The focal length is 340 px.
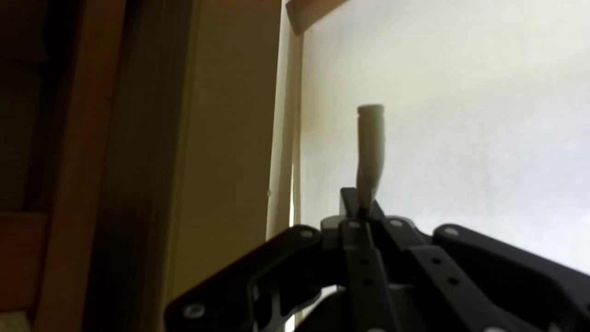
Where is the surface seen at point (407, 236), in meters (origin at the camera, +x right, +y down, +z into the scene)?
(0.039, 0.024, 0.120)

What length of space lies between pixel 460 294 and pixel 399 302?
0.015 meters

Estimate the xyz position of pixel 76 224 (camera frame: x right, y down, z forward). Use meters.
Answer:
(-0.236, 0.061, 0.362)

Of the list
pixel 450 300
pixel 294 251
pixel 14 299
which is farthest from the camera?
pixel 14 299

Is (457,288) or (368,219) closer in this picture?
(457,288)

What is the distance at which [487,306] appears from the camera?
77mm

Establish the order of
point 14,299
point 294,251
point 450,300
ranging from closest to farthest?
point 450,300, point 294,251, point 14,299

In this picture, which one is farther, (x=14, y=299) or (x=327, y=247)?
(x=14, y=299)

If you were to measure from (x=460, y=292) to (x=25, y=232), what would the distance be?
1.354 feet

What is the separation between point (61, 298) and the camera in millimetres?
345

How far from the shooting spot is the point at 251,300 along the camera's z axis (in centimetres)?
9.2

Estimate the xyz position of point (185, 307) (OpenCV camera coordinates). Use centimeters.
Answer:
(-2.8, 3.6, 8.7)

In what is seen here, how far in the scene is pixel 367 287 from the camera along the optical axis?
8.7 centimetres

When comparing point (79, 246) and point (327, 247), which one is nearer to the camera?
point (327, 247)

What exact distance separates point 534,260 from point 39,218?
0.423 meters

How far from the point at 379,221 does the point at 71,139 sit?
0.364 m

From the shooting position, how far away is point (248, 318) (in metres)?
0.086

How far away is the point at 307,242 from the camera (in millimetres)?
115

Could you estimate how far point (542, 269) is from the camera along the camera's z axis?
100 mm

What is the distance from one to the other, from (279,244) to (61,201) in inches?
13.43

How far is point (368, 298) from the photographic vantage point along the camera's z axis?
0.268 ft

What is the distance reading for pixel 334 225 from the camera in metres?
0.136

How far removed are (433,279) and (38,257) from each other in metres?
0.402
